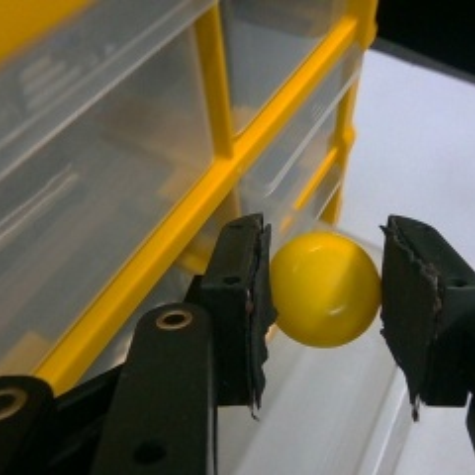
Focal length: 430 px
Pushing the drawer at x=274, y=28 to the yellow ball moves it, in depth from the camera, closer
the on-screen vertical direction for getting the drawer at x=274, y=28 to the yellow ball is down
